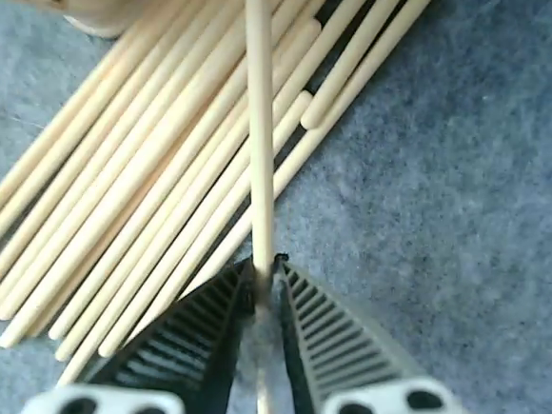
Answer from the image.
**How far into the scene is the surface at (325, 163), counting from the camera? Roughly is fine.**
0.15m.

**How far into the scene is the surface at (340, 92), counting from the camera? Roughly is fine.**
0.14m.

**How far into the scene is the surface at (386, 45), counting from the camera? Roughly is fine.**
0.13m.

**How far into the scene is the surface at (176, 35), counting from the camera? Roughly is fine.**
0.15m.

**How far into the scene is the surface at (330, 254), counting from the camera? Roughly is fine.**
0.16m.

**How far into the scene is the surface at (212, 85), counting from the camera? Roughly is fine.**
0.15m.

